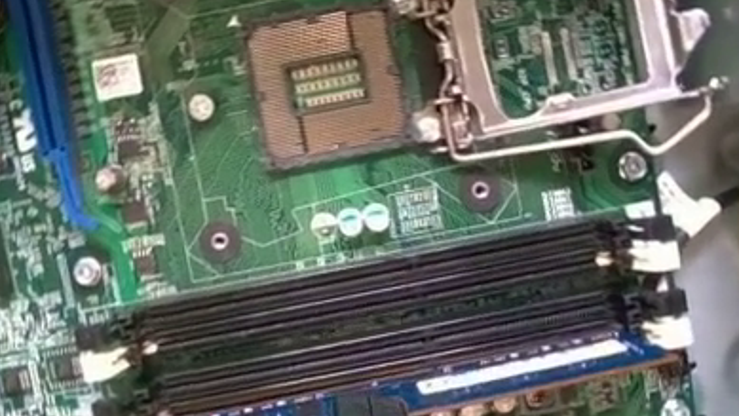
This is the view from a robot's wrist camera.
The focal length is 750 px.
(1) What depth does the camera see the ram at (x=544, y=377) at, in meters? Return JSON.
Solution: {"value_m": 0.183}
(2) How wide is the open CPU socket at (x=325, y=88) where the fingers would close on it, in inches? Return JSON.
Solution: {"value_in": 1.6}
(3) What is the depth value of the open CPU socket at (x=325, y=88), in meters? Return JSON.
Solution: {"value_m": 0.211}
